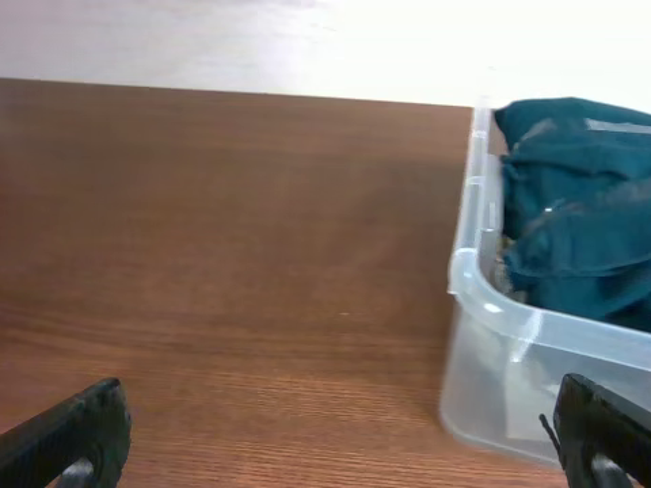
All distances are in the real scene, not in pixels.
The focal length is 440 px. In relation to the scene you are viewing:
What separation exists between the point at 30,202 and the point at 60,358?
197 millimetres

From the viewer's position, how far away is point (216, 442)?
25.8cm

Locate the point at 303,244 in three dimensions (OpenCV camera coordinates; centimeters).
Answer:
(-1.9, 0.1, 38.3)

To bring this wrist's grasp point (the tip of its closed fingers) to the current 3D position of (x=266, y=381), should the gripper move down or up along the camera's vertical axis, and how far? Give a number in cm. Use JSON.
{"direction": "down", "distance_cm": 5.5}

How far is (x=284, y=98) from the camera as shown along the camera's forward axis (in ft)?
1.96

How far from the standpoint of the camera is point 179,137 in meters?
0.52

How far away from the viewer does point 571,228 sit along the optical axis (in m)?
0.22

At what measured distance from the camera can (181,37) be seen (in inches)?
22.56

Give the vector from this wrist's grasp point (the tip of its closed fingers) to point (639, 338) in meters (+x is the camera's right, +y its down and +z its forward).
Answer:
(0.106, -0.001, 0.052)

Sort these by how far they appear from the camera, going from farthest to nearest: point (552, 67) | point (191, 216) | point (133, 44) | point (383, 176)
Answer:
1. point (133, 44)
2. point (552, 67)
3. point (383, 176)
4. point (191, 216)

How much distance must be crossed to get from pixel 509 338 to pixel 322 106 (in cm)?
47.5

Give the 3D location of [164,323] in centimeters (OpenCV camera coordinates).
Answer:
(-11.5, 5.7, 32.2)

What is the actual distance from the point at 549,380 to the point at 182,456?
0.657 ft

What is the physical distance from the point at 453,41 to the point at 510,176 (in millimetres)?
332

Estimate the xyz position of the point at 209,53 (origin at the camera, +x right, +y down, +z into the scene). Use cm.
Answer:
(-15.1, -25.0, 58.3)

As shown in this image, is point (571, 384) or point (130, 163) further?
point (130, 163)

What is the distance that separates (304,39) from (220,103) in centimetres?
13.6

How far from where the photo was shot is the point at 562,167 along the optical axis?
25.9 cm

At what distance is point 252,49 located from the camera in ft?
1.88

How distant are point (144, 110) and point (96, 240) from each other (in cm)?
24.6

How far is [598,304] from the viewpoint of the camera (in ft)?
0.71

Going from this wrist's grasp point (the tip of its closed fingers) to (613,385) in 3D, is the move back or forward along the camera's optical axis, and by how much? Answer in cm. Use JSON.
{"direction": "forward", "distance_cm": 8.0}

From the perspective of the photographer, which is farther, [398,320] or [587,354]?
[398,320]

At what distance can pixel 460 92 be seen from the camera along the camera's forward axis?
57.9 centimetres

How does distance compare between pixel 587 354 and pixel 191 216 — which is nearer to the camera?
pixel 587 354

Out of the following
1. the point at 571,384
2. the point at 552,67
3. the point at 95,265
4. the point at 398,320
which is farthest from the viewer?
the point at 552,67

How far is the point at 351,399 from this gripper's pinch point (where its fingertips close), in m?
0.19
